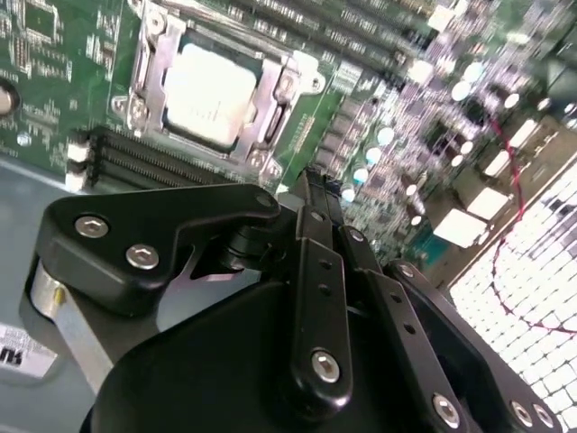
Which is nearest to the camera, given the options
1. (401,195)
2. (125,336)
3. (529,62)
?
(125,336)

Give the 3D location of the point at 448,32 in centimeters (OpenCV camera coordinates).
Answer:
(7.4, -8.3, 16.1)

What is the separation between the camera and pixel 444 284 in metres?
0.21

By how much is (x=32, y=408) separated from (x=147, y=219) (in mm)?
109

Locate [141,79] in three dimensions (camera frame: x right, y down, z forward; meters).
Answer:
(-0.076, -0.070, 0.184)

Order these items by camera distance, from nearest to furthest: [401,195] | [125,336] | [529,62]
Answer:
1. [125,336]
2. [529,62]
3. [401,195]

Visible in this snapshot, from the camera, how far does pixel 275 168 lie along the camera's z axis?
21.1 centimetres

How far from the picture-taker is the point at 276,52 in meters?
0.17

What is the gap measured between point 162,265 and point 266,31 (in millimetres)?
139

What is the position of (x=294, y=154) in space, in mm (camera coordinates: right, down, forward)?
(4, -34, 206)

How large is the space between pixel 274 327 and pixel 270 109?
0.449 ft

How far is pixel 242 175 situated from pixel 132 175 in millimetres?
69

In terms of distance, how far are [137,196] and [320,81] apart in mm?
126

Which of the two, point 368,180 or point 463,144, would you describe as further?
point 368,180

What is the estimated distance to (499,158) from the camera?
182 millimetres

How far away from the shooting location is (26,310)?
79 millimetres

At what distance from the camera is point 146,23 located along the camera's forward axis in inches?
6.68

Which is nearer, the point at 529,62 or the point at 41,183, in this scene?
the point at 529,62

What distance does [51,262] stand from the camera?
2.69 inches

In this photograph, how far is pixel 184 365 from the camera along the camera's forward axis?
5.9 centimetres

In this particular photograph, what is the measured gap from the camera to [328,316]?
74 mm

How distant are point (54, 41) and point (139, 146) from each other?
0.215 feet

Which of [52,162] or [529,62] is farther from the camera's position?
[52,162]
